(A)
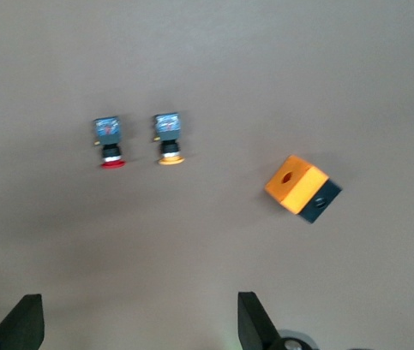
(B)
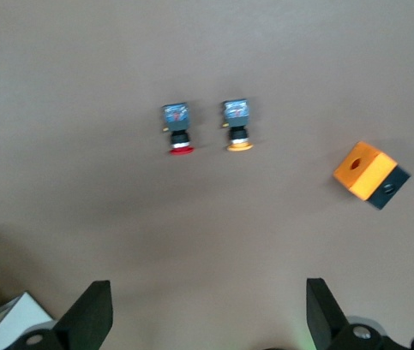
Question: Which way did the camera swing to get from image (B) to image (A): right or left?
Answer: right

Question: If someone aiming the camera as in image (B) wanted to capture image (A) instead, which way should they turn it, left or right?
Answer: right

